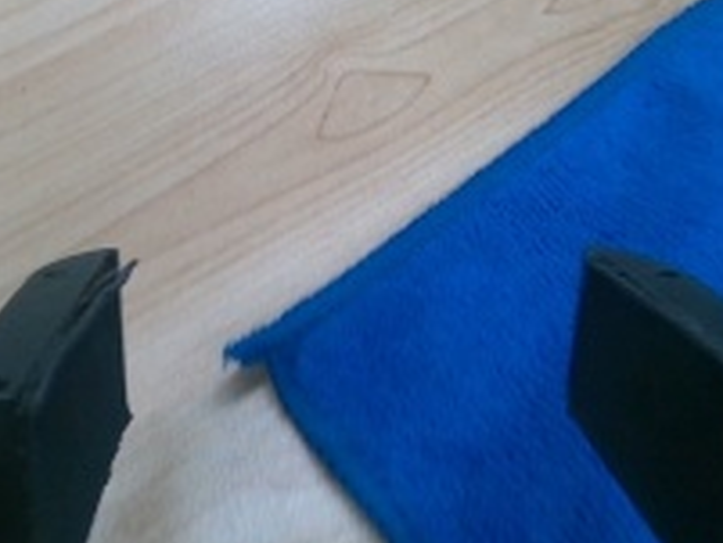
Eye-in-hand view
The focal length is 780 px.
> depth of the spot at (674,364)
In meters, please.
0.084 meters.
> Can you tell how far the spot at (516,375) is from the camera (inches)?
5.8 inches.
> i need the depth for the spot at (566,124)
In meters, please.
0.177 meters.
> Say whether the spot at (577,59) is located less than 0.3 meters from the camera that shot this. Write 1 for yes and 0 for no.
1
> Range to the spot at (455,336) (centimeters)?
15.0 centimeters.
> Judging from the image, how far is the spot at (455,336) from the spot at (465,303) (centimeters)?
0.7 centimeters.
